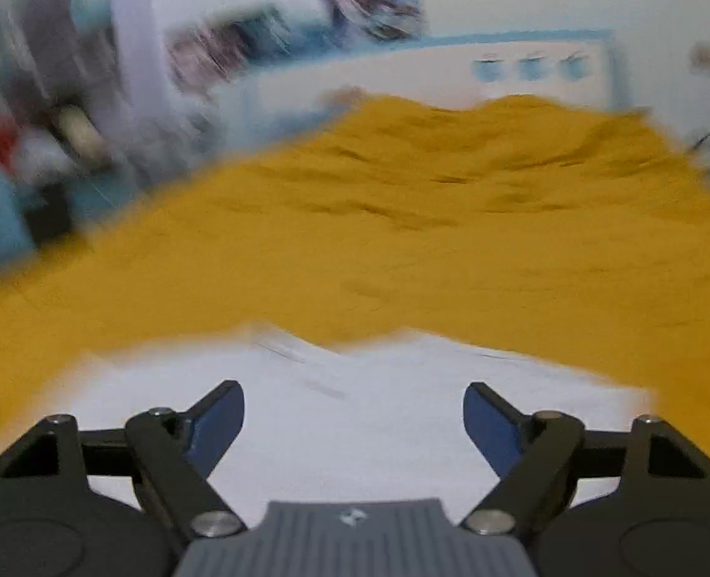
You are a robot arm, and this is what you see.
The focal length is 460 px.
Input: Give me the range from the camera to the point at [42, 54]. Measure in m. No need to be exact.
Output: 1.85m
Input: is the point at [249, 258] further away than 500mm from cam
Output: yes
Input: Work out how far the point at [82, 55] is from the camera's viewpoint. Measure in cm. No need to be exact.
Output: 180cm
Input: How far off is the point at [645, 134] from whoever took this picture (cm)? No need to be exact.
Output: 114cm
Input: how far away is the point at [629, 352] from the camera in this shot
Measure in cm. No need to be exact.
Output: 35cm
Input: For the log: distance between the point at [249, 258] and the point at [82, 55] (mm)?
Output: 1920mm
